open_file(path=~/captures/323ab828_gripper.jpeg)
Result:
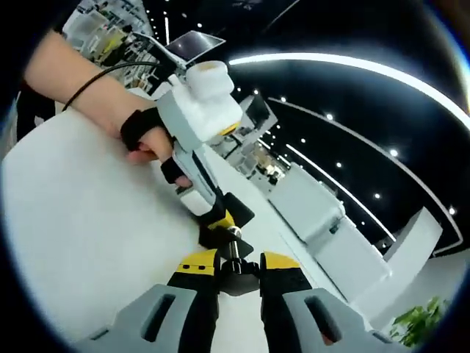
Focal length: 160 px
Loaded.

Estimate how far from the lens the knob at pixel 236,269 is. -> 9.6 cm
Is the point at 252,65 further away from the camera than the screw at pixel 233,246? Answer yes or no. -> yes
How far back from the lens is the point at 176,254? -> 10.9 cm
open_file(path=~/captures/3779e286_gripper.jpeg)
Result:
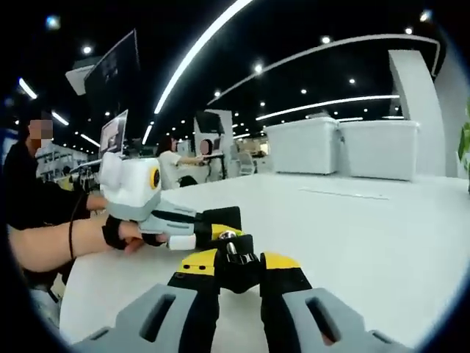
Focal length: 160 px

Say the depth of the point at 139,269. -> 12.9 cm
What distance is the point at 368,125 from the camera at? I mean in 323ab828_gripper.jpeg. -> 206.7 cm
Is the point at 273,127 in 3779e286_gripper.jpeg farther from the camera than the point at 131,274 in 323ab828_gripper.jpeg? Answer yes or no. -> yes
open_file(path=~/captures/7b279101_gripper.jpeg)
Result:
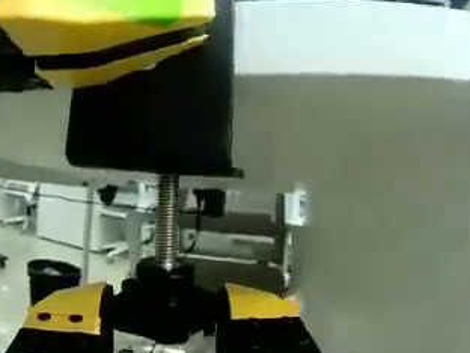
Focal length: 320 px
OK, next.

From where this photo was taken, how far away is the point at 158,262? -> 10.0 cm
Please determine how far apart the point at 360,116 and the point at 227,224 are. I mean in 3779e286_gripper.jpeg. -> 531.7 cm
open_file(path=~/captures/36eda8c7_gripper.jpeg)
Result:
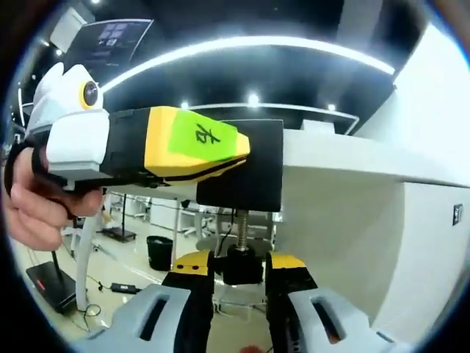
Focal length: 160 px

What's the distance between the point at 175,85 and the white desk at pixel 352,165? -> 346.1 cm
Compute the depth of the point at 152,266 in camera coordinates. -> 99.7 cm
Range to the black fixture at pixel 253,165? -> 8.4 cm
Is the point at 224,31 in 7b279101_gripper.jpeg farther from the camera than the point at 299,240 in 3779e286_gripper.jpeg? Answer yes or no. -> no
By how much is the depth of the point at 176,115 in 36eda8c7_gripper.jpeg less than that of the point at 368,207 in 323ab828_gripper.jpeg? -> 342.7 cm
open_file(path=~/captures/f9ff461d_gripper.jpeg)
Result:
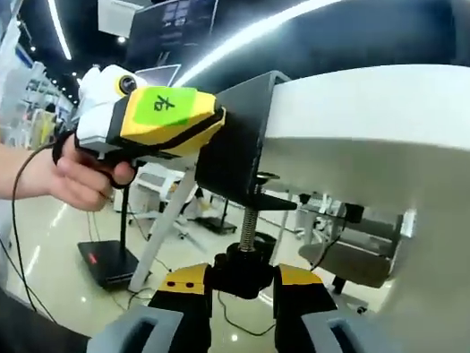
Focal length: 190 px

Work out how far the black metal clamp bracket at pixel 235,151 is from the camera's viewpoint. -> 7.7 cm
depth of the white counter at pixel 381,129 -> 3.6 cm
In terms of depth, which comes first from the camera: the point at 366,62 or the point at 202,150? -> the point at 202,150
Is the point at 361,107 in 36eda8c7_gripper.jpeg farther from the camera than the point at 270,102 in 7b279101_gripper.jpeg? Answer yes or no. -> yes
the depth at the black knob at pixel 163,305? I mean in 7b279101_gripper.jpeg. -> 9.6 cm
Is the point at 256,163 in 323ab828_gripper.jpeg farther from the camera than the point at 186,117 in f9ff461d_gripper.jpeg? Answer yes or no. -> yes
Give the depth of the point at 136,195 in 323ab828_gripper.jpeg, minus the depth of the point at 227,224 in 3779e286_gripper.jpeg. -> -8.4 cm
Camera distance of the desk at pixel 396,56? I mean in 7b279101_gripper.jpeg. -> 7.4 cm
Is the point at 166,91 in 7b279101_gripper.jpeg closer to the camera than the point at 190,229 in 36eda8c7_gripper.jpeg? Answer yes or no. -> yes
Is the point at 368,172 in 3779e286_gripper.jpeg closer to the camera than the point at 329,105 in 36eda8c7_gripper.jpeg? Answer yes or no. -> yes
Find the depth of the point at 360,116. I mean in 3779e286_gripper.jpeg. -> 349.3 cm
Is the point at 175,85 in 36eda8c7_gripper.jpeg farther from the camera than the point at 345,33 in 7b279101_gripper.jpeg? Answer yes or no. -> yes
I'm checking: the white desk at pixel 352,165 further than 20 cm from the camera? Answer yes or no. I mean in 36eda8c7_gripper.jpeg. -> no
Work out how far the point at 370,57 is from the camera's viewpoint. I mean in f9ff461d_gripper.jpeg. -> 188.2 cm
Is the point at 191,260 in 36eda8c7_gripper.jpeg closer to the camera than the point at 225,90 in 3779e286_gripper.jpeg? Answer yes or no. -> yes
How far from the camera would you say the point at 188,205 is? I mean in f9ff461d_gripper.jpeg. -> 200.3 cm
